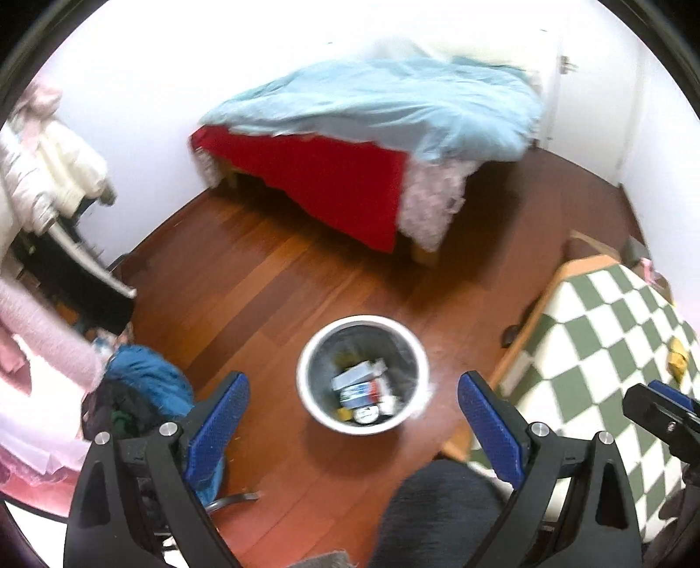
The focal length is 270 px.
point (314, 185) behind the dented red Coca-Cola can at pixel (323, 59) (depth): not found
the bed at pixel (350, 174) distance from lens: 0.801 m
can see the white round trash bin: yes
